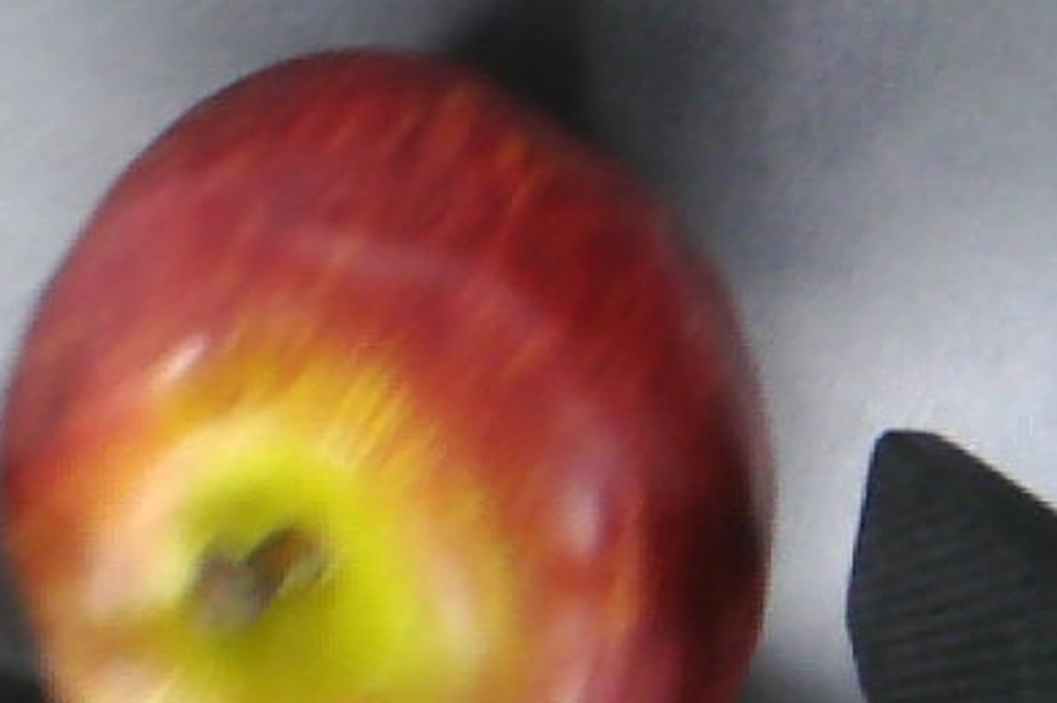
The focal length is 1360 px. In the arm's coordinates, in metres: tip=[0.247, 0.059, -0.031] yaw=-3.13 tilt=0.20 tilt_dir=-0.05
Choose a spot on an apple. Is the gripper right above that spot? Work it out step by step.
Apple: at (374, 456)
Spot straight below the gripper: (411, 543)
Offset right in the picture ~ -0.001 m
Offset up in the picture ~ 0.015 m
Picture right, in the arm's axes = (cos(yaw), sin(yaw)) = (cos(-3.13), sin(-3.13)) = (-1.000, -0.012)
Picture up, in the arm's axes = (-sin(yaw), cos(yaw)) = (0.012, -1.000)
Move = offset right * picture right + offset up * picture up = -0.001 * (-1.000, -0.012) + 0.015 * (0.012, -1.000) = (0.001, -0.015) m
New position = tip + move = (0.247, 0.059) + (0.001, -0.015) = (0.248, 0.044) m
Distance to move = sqrt(0.001**2 + (-0.015)**2) = 0.015 m
Lined up (within 0.02 m)? 0.015 < 0.02, so yes
